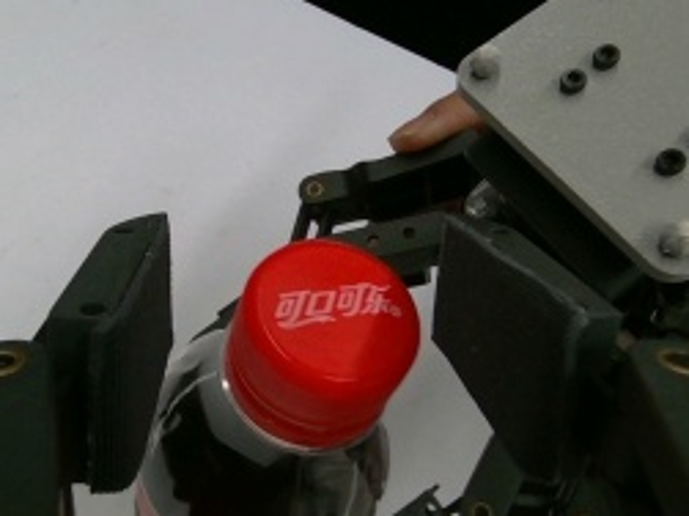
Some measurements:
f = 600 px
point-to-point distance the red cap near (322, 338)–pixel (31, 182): 28 cm
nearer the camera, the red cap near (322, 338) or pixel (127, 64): the red cap near (322, 338)
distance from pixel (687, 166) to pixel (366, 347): 8 cm
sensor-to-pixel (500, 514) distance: 17 cm
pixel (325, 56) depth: 46 cm
